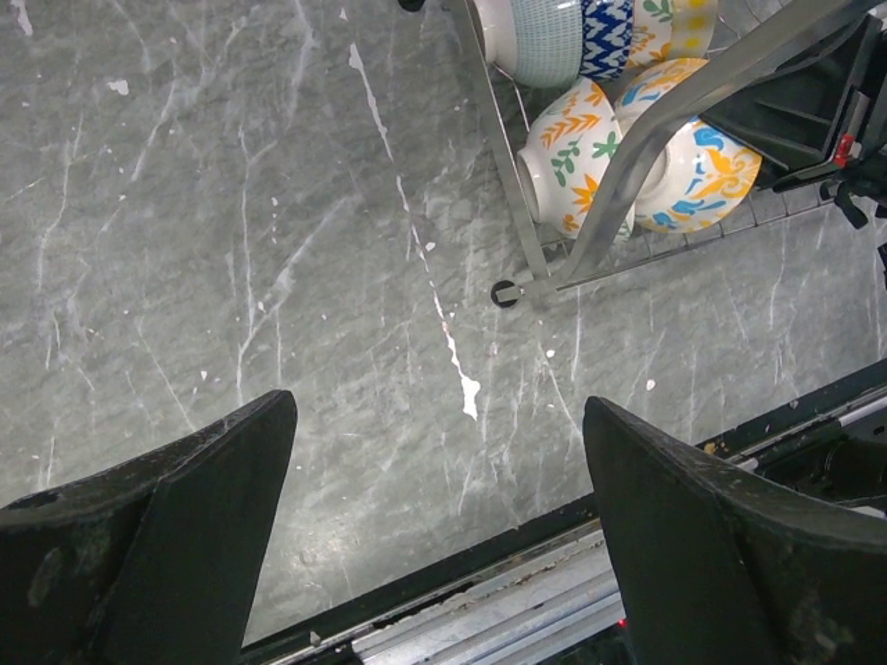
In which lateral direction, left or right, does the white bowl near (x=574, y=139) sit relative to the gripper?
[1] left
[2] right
2

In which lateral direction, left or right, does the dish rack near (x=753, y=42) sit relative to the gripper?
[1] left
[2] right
2

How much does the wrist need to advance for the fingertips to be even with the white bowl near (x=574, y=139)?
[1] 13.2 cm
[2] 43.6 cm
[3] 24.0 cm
3

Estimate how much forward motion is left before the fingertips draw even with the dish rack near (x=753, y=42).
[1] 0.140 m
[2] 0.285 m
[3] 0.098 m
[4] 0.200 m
3

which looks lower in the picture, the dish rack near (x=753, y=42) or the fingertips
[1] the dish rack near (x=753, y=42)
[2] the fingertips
2

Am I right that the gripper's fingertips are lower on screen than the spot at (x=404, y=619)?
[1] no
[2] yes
1

